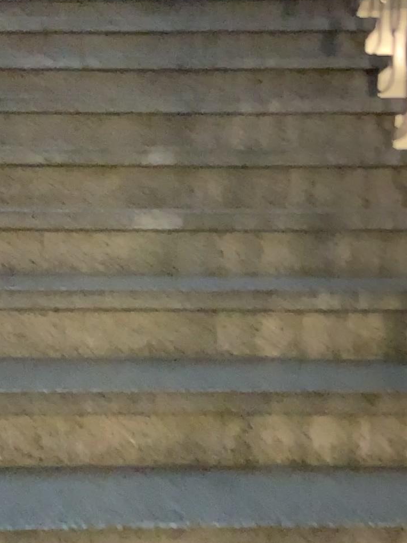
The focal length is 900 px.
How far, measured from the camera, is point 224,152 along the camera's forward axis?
2.78 meters

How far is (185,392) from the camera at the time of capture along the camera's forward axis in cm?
190

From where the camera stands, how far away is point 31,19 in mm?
3528

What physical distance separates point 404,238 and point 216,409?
84cm

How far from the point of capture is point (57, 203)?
253 cm

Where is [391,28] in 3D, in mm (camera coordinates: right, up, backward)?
(639, 823, -3153)

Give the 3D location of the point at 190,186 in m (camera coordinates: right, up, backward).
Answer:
(-0.04, 0.24, -2.64)

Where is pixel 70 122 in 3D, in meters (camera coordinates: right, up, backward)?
(-0.42, 0.47, -2.89)

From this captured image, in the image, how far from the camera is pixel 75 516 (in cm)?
152

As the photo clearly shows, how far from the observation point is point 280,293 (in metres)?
2.13

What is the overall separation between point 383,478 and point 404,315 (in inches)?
18.4

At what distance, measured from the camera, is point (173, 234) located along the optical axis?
2431 mm

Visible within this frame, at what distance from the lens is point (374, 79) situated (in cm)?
309

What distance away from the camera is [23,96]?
301 centimetres
